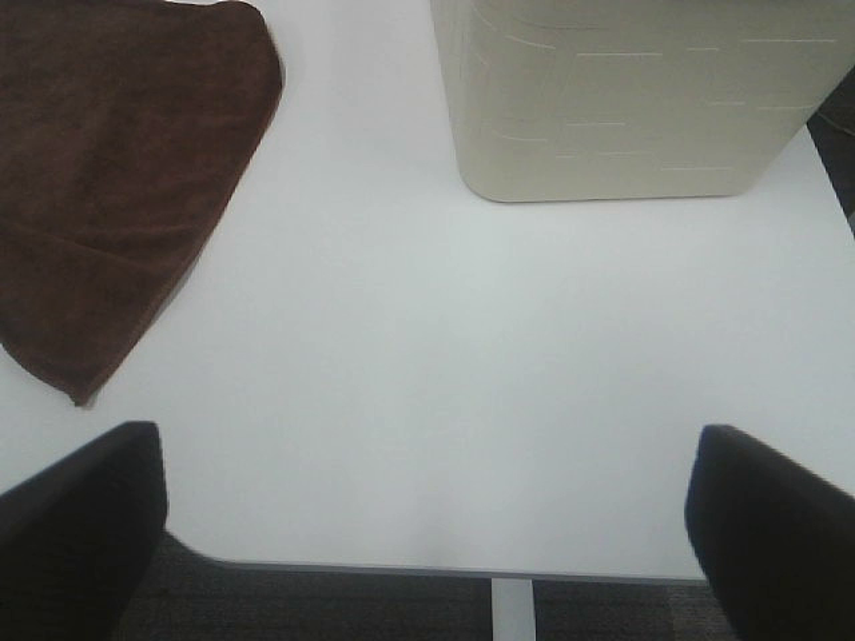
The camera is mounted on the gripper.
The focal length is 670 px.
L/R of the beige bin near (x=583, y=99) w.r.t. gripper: Right
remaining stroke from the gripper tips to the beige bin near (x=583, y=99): 28 centimetres
